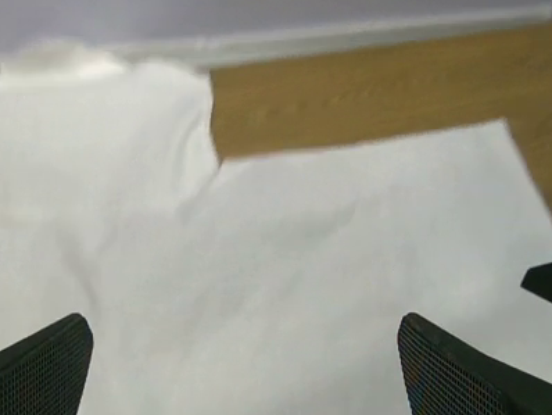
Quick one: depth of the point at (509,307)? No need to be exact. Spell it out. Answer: five hundred twenty-four millimetres
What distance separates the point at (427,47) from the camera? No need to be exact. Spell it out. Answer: six hundred fifty-one millimetres
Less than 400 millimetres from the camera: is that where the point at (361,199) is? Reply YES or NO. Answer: NO
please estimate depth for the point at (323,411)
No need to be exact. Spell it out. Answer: four hundred nineteen millimetres
